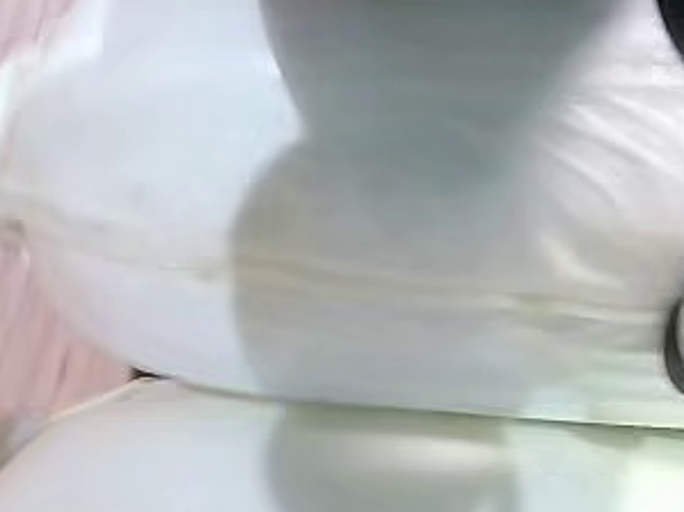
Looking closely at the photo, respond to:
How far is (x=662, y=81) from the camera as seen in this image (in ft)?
0.338

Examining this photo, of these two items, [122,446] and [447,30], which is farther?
[122,446]

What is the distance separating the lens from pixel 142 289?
0.438 feet

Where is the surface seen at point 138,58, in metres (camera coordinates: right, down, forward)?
(-0.034, -0.034, 0.128)

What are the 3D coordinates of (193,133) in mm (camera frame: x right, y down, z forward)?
(-24, -21, 125)

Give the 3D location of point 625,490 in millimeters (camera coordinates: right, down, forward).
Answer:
(51, 42, 126)

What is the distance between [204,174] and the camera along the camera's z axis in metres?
0.125

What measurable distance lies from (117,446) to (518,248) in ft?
0.281

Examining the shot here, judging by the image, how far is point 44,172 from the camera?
13.5 cm

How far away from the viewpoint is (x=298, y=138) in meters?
0.121

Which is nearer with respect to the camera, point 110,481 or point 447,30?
point 447,30

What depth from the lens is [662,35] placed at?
4.08 inches

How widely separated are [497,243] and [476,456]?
0.042 meters

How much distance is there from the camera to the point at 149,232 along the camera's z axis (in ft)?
0.420

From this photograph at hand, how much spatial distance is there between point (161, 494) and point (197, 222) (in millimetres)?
51

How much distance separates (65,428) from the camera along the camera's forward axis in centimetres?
15.5

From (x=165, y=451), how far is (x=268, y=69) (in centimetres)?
7.5

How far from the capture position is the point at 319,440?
0.139m

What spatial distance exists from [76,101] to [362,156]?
4.9cm

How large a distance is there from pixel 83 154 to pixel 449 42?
0.065 meters
